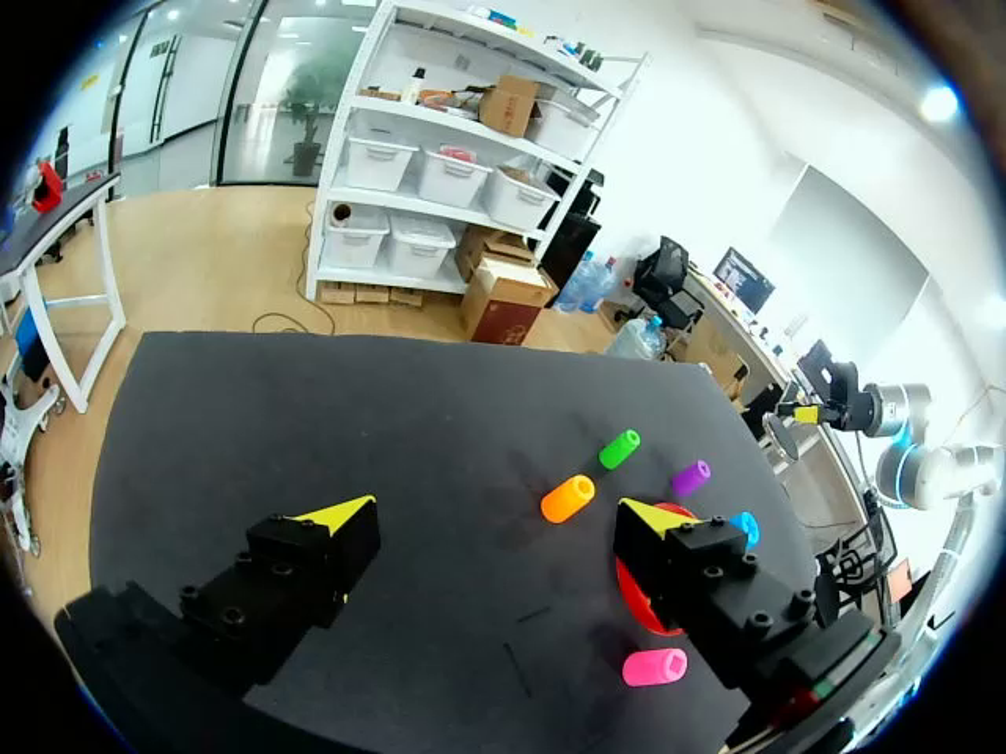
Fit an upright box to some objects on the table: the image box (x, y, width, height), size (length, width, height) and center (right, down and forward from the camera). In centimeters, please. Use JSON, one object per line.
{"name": "orange plastic cup", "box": [541, 474, 55, 49], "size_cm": [3.2, 2.8, 4.7], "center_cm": [6.1, 12.1, 30.1]}

